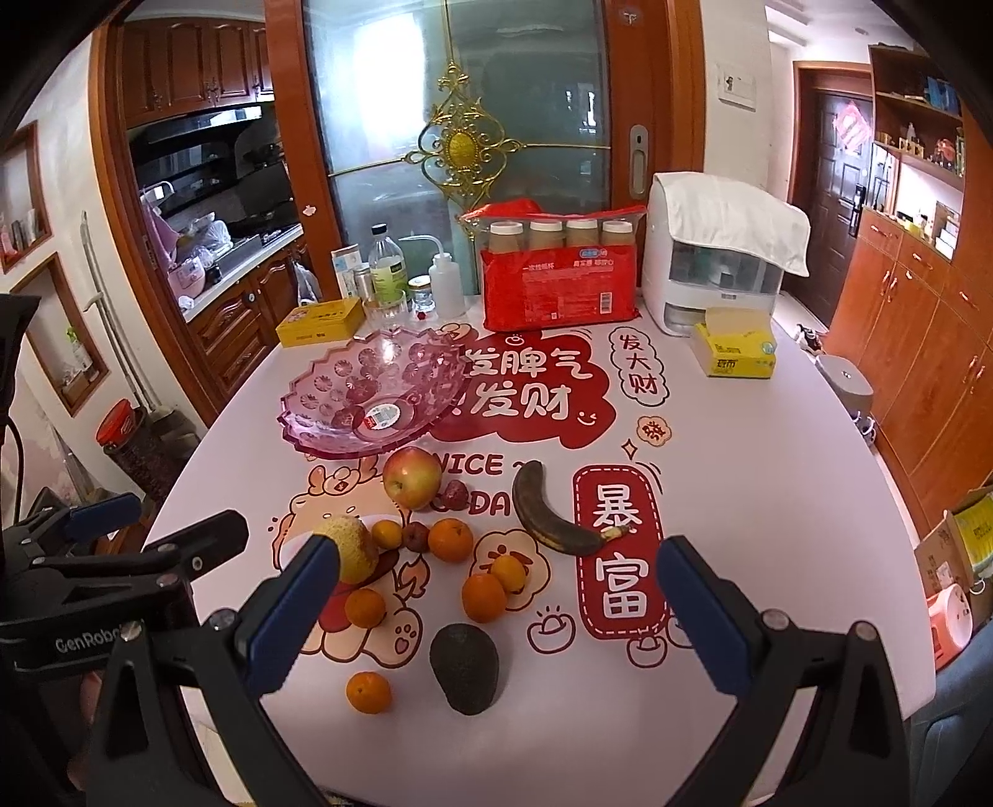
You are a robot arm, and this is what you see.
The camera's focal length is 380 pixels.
deeper of the dark avocado at (466, 668) and the dark banana at (533, 510):
dark banana
grip width for the red apple at (411, 478) (centimeters):
6.6
real distance the dark banana at (533, 510) to the yellow pear at (355, 550) (centimeters):
18.1
real distance the dark avocado at (466, 668) to the red apple at (411, 478) (centimeters):
20.3
camera depth of the red apple at (411, 478) (centimeters):
39.1
the yellow pear at (355, 550) z-depth (centimeters):
32.4
